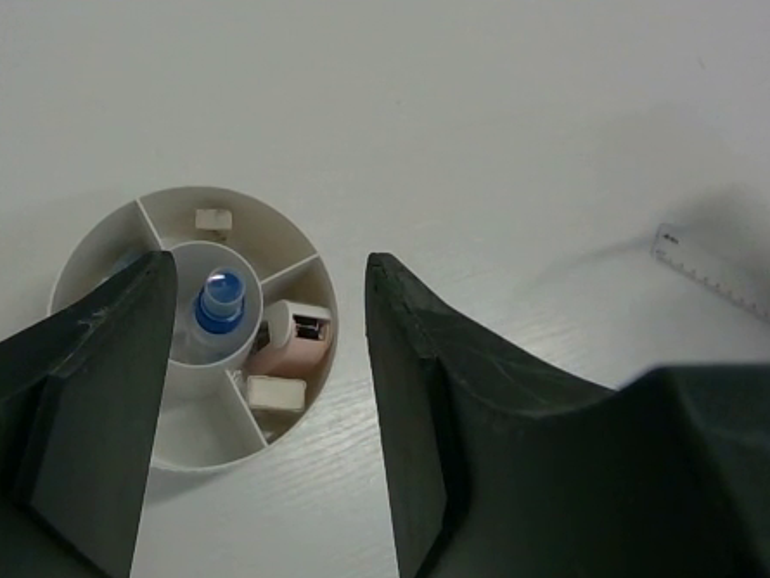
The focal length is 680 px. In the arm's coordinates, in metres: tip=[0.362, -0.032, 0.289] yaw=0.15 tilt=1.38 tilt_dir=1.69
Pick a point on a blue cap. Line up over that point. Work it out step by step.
Blue cap: pixel (217, 310)
Where the gripper would land: (217, 440)
Offset right in the picture ≈ -0.007 m
Offset up in the picture ≈ 0.038 m
Picture right, in the arm's axes = (cos(yaw), sin(yaw)) = (cos(0.15), sin(0.15)) = (0.989, 0.149)
Picture up, in the arm's axes = (-sin(yaw), cos(yaw)) = (-0.149, 0.989)
Move = offset right × picture right + offset up × picture up = -0.007 × (0.989, 0.149) + 0.038 × (-0.149, 0.989) = (-0.013, 0.037) m
Target = tip + move = (0.362, -0.032) + (-0.013, 0.037) = (0.349, 0.005) m
Distance to move = √((-0.013)² + 0.037²) = 0.039 m
Lined up before moving (within 0.02 m)? 0.039 ≥ 0.02, so no
